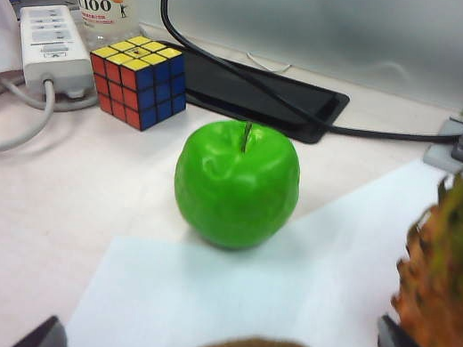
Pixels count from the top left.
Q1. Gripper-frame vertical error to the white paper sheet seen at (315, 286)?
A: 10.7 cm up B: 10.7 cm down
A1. B

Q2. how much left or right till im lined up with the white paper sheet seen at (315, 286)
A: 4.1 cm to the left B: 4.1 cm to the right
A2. B

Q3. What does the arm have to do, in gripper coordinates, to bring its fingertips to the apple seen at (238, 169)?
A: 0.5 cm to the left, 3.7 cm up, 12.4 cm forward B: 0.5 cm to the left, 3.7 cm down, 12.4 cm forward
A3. B

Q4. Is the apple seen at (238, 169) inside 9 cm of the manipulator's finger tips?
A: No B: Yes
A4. A

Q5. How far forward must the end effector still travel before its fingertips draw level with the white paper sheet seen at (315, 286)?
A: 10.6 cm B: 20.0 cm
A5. A

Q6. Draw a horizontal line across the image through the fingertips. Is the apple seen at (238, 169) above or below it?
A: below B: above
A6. B

